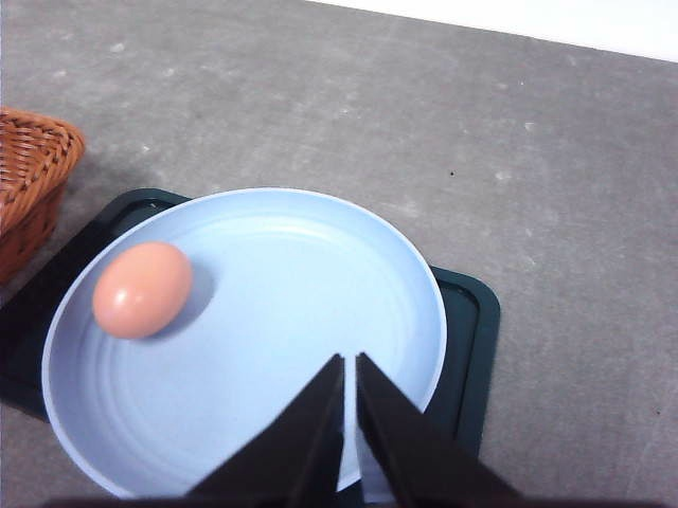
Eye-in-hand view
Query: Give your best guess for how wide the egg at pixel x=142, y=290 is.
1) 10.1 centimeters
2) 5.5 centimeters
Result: 2
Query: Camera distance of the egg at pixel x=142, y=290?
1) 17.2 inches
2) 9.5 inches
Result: 2
